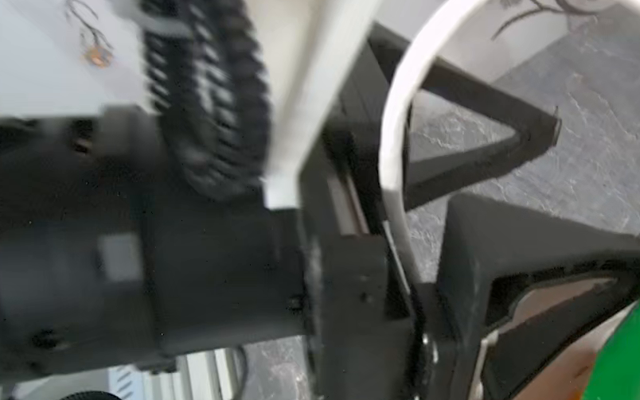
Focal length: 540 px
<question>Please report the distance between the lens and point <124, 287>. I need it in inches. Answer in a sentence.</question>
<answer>Measured from the camera, point <124, 287> is 5.2 in away.</answer>
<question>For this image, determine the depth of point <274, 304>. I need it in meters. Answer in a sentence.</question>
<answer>Point <274, 304> sits 0.139 m from the camera.</answer>
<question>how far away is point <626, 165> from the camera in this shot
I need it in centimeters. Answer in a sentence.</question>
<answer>Seen from the camera, point <626, 165> lies at a depth of 42.4 cm.</answer>
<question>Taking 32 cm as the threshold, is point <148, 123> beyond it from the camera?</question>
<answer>No</answer>
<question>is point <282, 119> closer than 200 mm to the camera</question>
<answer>Yes</answer>
